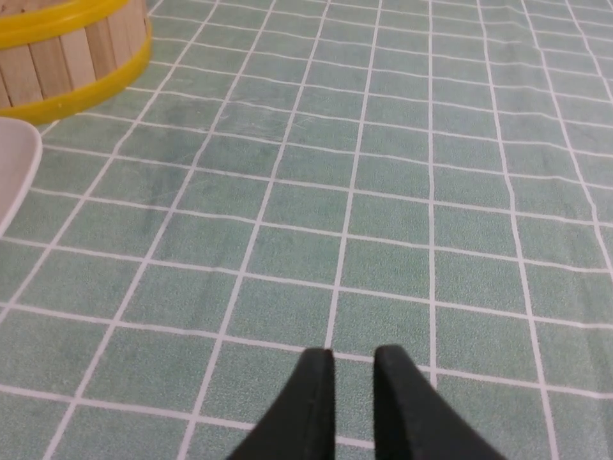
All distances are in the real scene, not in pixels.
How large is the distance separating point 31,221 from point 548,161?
31.7cm

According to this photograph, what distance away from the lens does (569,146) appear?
0.397 m

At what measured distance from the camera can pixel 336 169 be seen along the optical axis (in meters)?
0.365

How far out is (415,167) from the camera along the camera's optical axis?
370mm

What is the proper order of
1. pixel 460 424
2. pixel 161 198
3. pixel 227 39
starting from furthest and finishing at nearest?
pixel 227 39 > pixel 161 198 > pixel 460 424

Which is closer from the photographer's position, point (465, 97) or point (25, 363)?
point (25, 363)

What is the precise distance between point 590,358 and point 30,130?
0.312 meters

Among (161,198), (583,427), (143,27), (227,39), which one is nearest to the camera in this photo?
(583,427)

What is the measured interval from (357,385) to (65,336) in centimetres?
13.1

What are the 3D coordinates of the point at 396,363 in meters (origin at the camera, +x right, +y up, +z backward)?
(0.016, -0.024, -0.104)

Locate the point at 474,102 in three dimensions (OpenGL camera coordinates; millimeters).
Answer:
(127, 96, -436)

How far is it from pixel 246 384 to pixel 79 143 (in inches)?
8.14

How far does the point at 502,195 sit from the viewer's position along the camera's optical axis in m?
0.352

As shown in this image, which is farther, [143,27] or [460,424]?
[143,27]

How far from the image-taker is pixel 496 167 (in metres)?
0.374

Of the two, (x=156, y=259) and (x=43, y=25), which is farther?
(x=43, y=25)

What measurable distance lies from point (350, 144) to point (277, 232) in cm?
10.1

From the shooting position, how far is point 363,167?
1.209 feet

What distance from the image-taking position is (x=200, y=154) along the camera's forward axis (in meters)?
0.369

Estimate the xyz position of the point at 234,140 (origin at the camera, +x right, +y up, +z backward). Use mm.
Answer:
(-47, 58, -382)

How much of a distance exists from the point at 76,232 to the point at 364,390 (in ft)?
0.567

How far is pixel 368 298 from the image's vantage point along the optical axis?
0.286m

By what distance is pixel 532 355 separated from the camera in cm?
26.4
